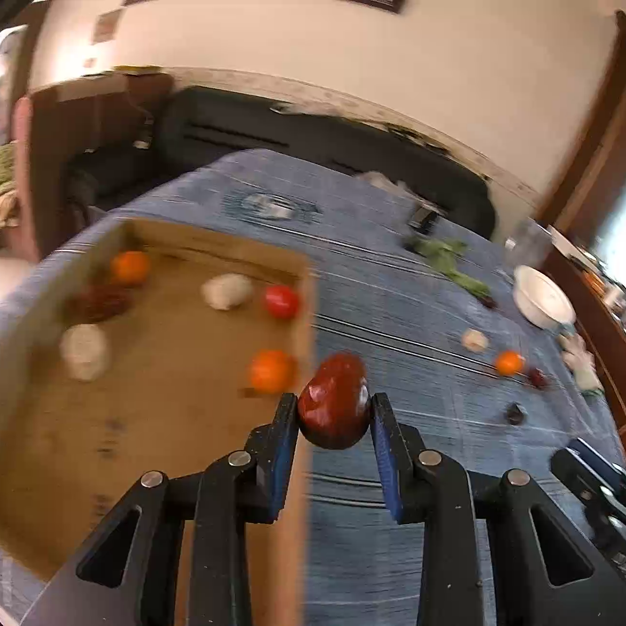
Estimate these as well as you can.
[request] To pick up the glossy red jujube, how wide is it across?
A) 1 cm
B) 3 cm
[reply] B) 3 cm
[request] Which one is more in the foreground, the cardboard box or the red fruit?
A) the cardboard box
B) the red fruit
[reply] A) the cardboard box
